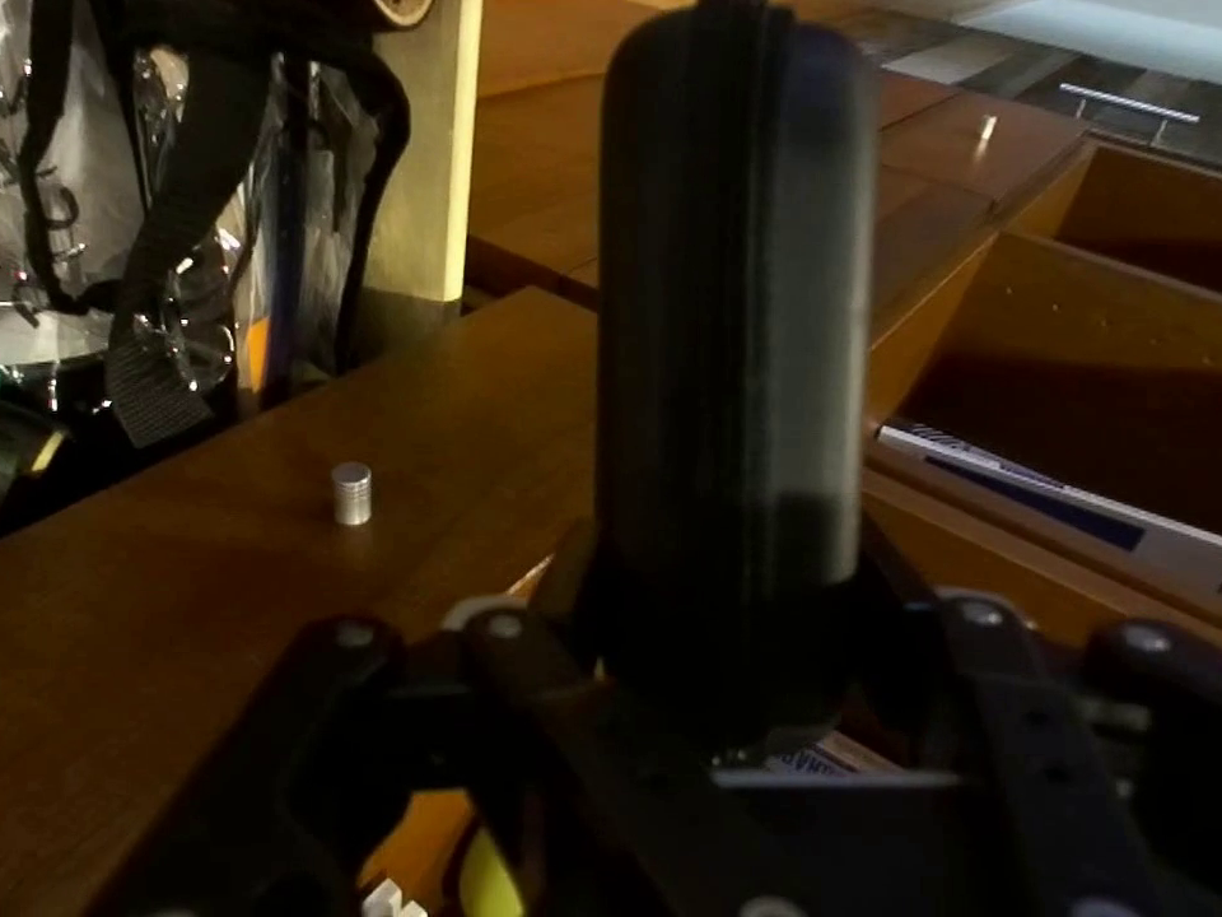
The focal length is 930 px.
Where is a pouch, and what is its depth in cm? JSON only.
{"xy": [732, 317], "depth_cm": 13.2}
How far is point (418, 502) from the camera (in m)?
0.302
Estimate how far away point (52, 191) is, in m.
0.304
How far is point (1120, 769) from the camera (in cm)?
8.8
